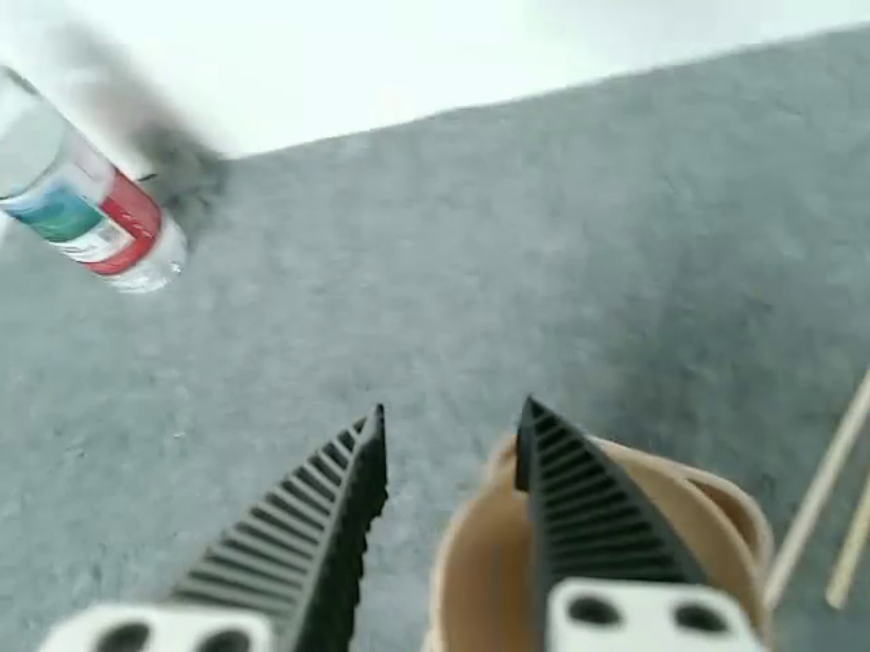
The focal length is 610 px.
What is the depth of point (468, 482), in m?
0.337
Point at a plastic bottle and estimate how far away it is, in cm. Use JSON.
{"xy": [61, 189], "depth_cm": 38.1}
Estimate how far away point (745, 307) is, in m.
0.324
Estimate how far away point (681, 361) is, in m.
0.325
